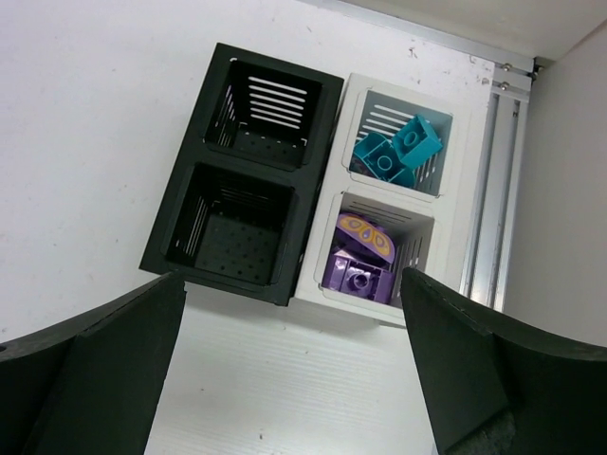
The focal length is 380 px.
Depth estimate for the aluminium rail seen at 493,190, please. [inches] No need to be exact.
~18 in
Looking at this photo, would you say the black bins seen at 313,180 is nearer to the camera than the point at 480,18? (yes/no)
yes
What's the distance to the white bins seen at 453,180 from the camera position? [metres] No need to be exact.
~0.30 m
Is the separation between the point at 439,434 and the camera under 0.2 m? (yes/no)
yes
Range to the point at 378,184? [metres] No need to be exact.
~0.29 m
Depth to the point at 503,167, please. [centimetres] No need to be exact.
~47 cm
